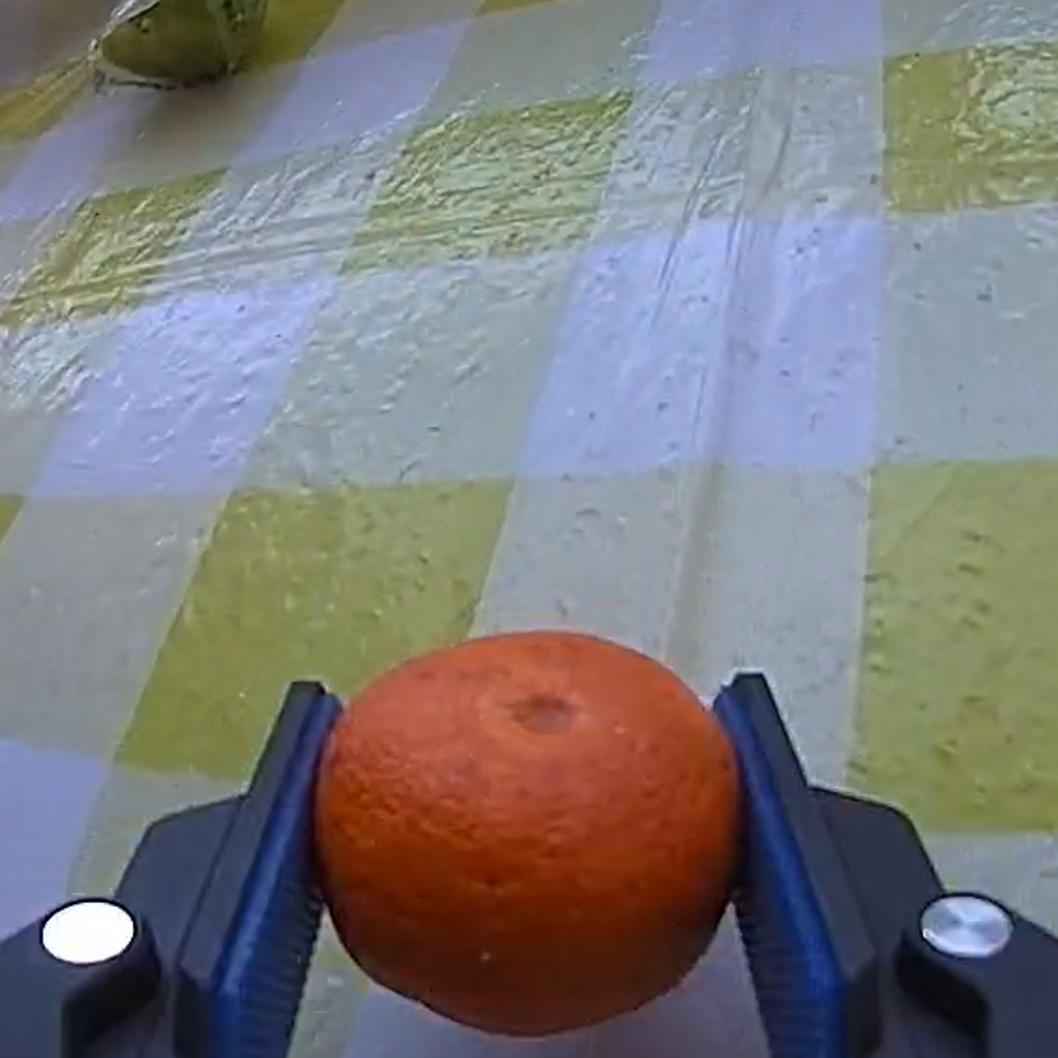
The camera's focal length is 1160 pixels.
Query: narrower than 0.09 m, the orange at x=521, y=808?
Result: Yes
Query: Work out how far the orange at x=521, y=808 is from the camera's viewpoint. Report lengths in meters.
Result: 0.092 m
